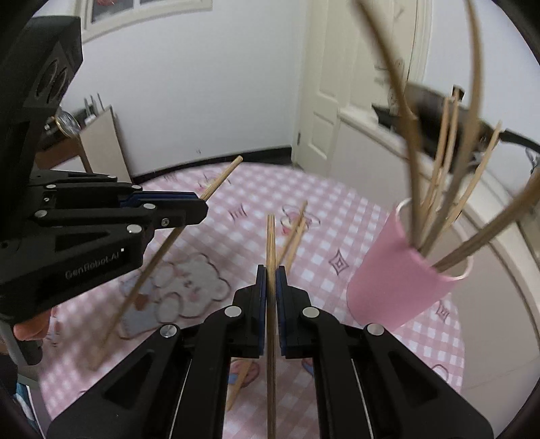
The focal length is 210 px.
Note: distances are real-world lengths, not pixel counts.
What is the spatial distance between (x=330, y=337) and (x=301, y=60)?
67.64 inches

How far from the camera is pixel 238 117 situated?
56.09 inches

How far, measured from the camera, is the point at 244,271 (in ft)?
0.71

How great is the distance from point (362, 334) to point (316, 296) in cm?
13.5

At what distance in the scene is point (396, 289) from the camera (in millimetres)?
124

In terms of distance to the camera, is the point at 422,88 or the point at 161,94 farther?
the point at 161,94

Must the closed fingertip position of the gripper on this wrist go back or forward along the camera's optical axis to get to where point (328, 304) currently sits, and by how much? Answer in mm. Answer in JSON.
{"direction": "forward", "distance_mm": 63}

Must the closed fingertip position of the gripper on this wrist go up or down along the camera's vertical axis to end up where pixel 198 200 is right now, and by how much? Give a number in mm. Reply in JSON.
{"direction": "up", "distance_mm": 50}

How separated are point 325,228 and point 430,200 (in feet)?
0.48

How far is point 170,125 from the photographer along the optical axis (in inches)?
49.82

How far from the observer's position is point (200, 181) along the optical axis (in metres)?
0.33

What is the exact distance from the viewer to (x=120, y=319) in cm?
15.7

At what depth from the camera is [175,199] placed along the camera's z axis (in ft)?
0.40

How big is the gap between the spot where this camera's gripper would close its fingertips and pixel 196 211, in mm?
68

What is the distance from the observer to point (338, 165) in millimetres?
559

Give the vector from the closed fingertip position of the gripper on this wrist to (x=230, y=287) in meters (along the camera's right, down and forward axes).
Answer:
(-0.041, 0.032, 0.072)

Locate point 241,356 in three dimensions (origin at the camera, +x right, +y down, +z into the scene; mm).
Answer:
(-11, 54, 69)

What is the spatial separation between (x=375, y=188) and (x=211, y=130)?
52.40 inches

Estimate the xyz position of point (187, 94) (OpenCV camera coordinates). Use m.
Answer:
(-0.560, -0.861, 1.159)

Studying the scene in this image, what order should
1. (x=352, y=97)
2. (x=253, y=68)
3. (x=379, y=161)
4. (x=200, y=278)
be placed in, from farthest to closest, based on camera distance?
(x=253, y=68)
(x=352, y=97)
(x=379, y=161)
(x=200, y=278)

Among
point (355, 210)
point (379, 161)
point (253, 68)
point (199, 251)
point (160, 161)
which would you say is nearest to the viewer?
point (199, 251)

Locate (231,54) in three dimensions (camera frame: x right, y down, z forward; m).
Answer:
(-0.255, -1.113, 1.065)

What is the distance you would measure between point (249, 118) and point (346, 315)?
1.56 metres

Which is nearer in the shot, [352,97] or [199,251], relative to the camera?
[199,251]

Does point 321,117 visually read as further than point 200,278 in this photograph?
Yes

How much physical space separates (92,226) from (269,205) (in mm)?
242

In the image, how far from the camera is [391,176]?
0.39 meters
